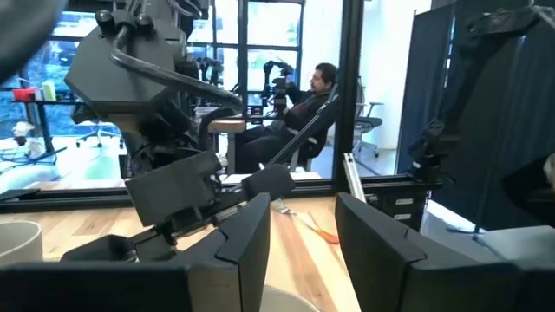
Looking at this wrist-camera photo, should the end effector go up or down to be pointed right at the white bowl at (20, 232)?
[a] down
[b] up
a
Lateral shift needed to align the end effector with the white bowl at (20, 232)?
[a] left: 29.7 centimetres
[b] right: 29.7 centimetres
a
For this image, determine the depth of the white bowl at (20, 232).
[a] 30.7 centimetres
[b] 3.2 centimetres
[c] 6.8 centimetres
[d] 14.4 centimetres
a
